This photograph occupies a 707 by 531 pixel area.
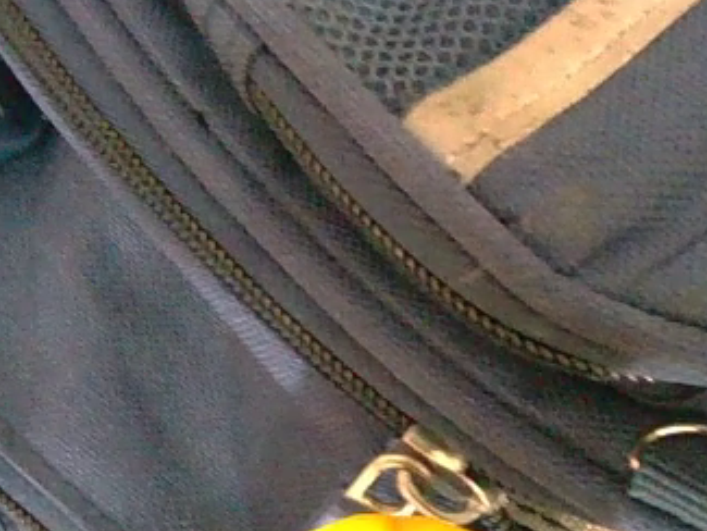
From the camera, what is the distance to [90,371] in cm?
12.7

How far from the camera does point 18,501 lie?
126 mm

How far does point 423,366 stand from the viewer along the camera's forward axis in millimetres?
87

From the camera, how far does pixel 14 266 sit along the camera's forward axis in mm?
131

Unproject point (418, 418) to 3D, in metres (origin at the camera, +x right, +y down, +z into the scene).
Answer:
(0.007, 0.016, 0.088)

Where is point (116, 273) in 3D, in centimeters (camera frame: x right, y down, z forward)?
(-3.5, 0.1, 12.6)

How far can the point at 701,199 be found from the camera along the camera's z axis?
0.077 metres

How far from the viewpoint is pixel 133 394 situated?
0.124 meters

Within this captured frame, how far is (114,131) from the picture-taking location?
98 millimetres

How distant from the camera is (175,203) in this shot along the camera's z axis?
0.315 ft

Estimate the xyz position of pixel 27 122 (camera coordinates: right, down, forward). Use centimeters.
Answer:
(-4.9, -2.2, 13.1)

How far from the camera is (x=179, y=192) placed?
9.6 cm

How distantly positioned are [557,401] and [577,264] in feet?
0.047
